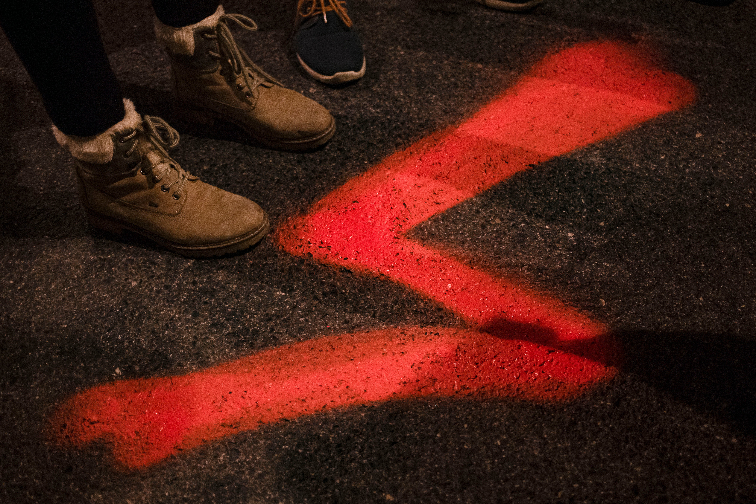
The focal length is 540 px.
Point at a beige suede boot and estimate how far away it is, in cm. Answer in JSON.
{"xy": [157, 190], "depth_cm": 79.7}
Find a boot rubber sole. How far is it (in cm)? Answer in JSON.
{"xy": [181, 247], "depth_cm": 82.7}
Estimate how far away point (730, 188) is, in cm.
91.7
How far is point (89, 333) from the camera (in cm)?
77.9
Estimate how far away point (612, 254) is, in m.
0.839
